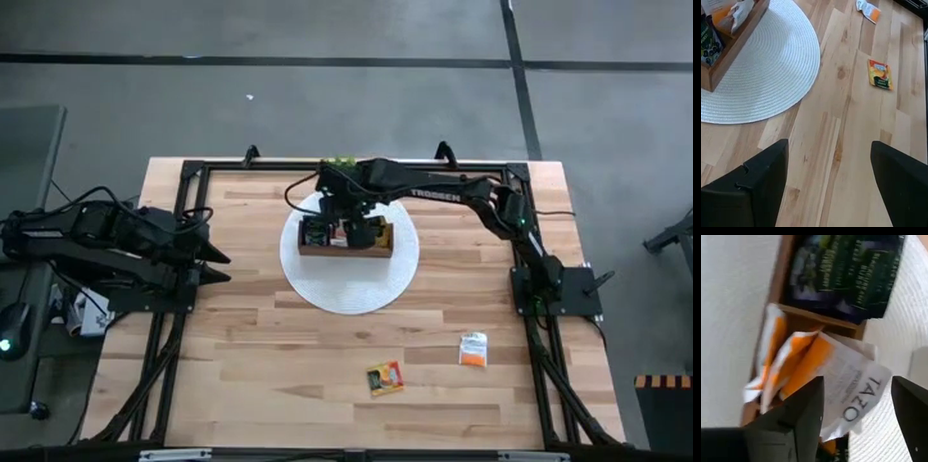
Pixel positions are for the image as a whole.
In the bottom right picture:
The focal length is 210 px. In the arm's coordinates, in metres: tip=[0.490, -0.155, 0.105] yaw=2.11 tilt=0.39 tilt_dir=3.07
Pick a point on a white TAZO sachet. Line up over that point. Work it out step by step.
White TAZO sachet: pixel (854, 386)
Where the gripper would land: (848, 374)
Error right in the image ≈ 0.003 m
Error up in the image ≈ -0.008 m
Image right, in the arm's axes = (cos(yaw), sin(yaw)) = (cos(2.11), sin(2.11)) = (-0.513, 0.858)
Image up, in the arm's axes = (-sin(yaw), cos(yaw)) = (-0.858, -0.513)
Move = error right · image right + error up · image up = 0.003 · (-0.513, 0.858) + (-0.008) · (-0.858, -0.513) = (0.005, 0.007) m
New position = tip + move = (0.490, -0.155) + (0.005, 0.007) = (0.495, -0.148) m
Length of the move = √(0.005² + 0.007²) = 0.009 m
Lined up to begin with (within 0.02 m)? 0.009 < 0.02, so yes
